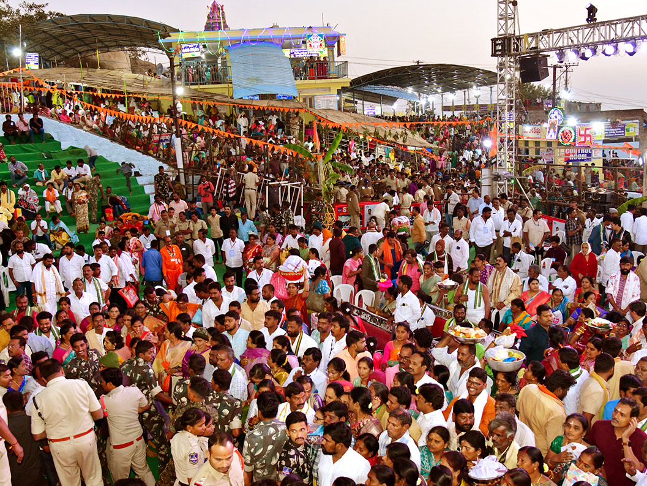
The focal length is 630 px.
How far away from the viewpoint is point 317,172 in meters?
15.4

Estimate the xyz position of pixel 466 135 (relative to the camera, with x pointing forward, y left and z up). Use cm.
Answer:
(3555, -817, 611)

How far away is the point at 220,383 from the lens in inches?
191

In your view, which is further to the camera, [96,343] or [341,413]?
[96,343]

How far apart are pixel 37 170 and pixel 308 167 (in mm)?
6545

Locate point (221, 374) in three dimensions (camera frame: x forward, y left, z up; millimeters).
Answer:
(4852, 787, -1015)

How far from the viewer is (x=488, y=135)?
97.3 feet

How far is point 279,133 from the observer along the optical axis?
24.9 metres

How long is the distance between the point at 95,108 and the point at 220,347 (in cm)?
1774

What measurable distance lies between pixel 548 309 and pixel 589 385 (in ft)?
5.10

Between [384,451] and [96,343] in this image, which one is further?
[96,343]

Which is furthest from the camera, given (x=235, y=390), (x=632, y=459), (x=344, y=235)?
(x=344, y=235)

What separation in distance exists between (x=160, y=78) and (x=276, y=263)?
22.7m

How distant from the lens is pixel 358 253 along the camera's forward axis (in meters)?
8.87

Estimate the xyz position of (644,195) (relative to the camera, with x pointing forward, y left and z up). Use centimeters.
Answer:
(1429, -742, 109)

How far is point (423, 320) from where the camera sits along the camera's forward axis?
7.54m

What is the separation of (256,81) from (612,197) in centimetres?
1571

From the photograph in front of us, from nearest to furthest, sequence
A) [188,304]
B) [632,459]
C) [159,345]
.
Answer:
[632,459] → [159,345] → [188,304]

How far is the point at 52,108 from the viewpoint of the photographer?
2017 centimetres

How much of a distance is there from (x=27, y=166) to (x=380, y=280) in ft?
38.2

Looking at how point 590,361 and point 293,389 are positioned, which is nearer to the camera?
point 293,389

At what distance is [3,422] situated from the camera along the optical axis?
4830 millimetres

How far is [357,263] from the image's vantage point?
29.7ft
